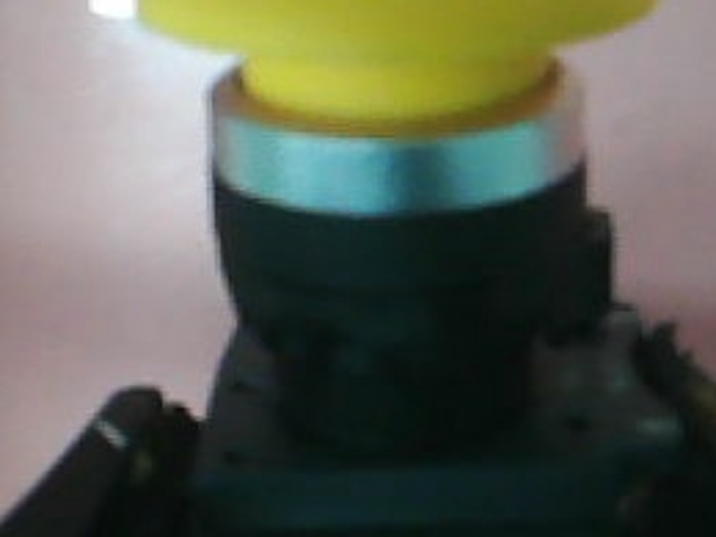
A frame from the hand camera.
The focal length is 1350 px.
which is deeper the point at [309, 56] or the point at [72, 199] The point at [72, 199] sits farther back.
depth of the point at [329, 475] The depth is 3.9 in.
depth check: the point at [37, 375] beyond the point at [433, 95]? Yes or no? yes
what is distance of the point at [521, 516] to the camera About 3.9 in.
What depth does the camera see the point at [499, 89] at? I'd estimate 3.8 in.
